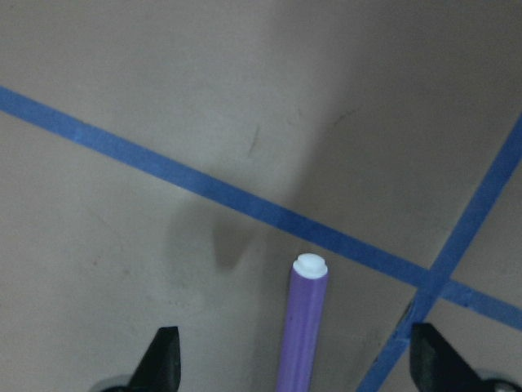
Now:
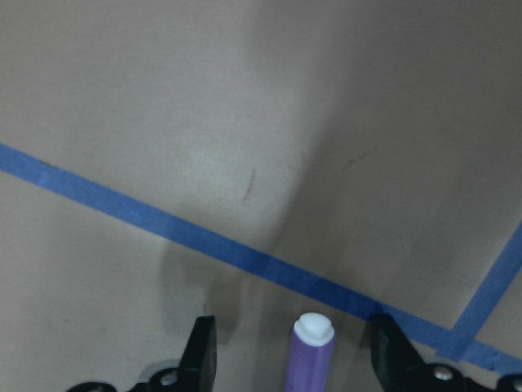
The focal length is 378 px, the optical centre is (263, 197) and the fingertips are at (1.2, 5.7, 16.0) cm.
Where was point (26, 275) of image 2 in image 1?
[61, 222]
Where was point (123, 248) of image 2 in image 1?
[145, 197]
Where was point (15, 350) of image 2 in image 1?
[49, 291]
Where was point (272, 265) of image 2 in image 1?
[273, 210]
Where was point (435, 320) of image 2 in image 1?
[416, 260]
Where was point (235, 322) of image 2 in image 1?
[242, 262]
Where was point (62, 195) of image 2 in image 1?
[93, 149]
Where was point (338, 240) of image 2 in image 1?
[330, 189]
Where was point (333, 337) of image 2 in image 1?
[327, 272]
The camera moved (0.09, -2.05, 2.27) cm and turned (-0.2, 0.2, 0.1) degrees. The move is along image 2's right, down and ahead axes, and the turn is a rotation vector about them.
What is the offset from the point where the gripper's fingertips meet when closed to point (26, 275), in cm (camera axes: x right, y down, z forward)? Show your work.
In image 1: (61, 222)
Lens distortion: small
Without the rotation = (61, 222) rotated by (0.2, -0.2, -0.1) degrees = (59, 221)
Parallax in y = 221 - 275 = -54 px
Pixels from centre = 221 - 197 = 24 px
Depth = (focal length * move down - pixels from centre * move ahead) / parallax = (378 * (-2.05) - 24 * 2.27) / (-54) = (-774.9 - 54.48) / (-54) = -829.38 / (-54) = 15.4 cm
Right of the camera = (x - centre x) * depth / focal length = (26 - 263) * 15.4 / 378 = -9.7 cm
Down from the camera = (y - centre y) * depth / focal length = (275 - 197) * 15.4 / 378 = 3.2 cm
From the fingertips = (right, down, depth) - fingertips = (-9.7, 3.2, 15.4) - (1.2, 5.7, 16.0) = (-10.9, -2.5, -0.6) cm
Between the fingers? no
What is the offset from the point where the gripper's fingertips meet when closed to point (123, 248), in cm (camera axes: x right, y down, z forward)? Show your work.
In image 1: (145, 197)
Lens distortion: small
Without the rotation = (145, 197) rotated by (0.2, -0.2, -0.1) degrees = (144, 196)
Parallax in y = 196 - 248 = -52 px
Pixels from centre = 196 - 197 = -1 px
Depth = (focal length * move down - pixels from centre * move ahead) / parallax = (378 * (-2.05) - (-1) * 2.27) / (-52) = (-774.9 - (-2.27)) / (-52) = -772.63 / (-52) = 14.9 cm
Right of the camera = (x - centre x) * depth / focal length = (123 - 263) * 14.9 / 378 = -5.5 cm
Down from the camera = (y - centre y) * depth / focal length = (248 - 197) * 14.9 / 378 = 2.0 cm
From the fingertips = (right, down, depth) - fingertips = (-5.5, 2.0, 14.9) - (1.2, 5.7, 16.0) = (-6.7, -3.7, -1.1) cm
Between the fingers? no
